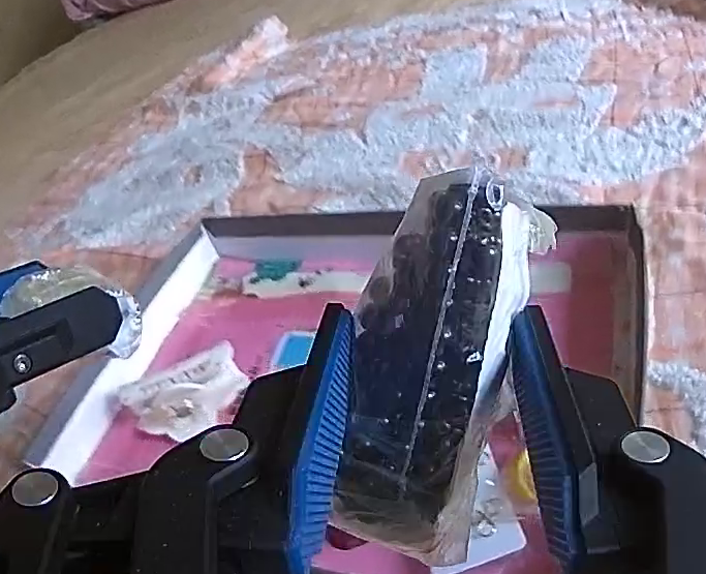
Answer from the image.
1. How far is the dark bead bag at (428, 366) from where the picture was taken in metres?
0.124
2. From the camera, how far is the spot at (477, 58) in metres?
0.631
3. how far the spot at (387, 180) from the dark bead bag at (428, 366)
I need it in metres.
0.384
